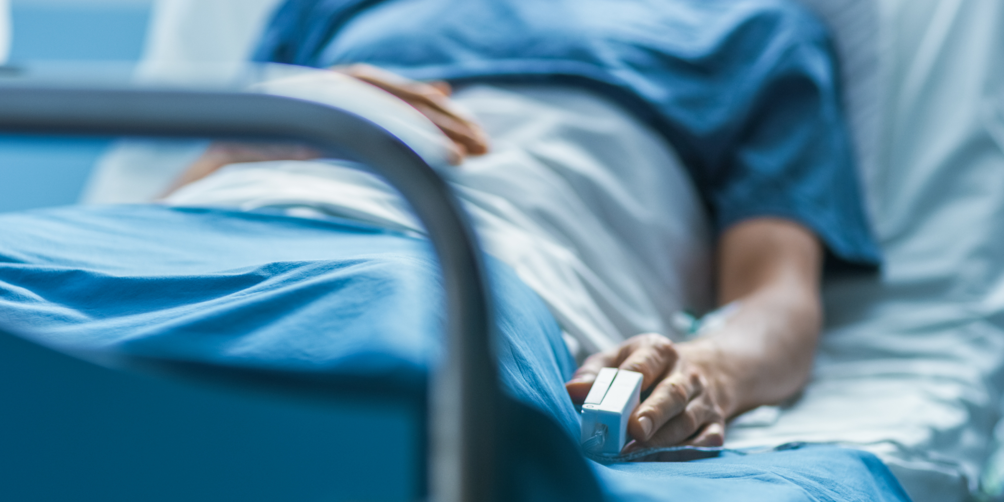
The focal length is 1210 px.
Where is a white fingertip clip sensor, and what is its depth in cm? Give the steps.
Position in the image: (610, 410)
Opposite edges: (595, 453), (623, 370)
Apparent size = √((623 − 595)² + (453 − 370)²) = 88 px
Real size ≈ 5.6 cm
Depth = focal length × real size / apparent size = 1210 × 5.6 / 88 = 77.0 cm
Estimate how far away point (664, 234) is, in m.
1.127
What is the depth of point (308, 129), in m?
0.581
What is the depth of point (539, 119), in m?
1.135
